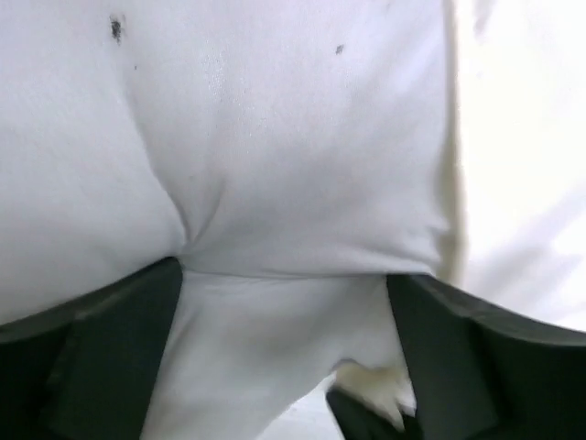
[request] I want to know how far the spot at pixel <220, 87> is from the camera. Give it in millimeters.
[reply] Roughly 114 millimeters.
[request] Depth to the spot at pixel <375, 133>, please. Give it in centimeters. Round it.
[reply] Its depth is about 13 centimeters.
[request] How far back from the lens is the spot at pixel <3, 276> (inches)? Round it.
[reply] Depth: 4 inches.
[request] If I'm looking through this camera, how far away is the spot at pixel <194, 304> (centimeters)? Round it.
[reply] It's about 15 centimeters away.
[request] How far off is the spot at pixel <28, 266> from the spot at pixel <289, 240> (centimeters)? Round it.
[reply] Best guess: 9 centimeters.
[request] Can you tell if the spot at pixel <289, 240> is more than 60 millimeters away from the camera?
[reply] Yes
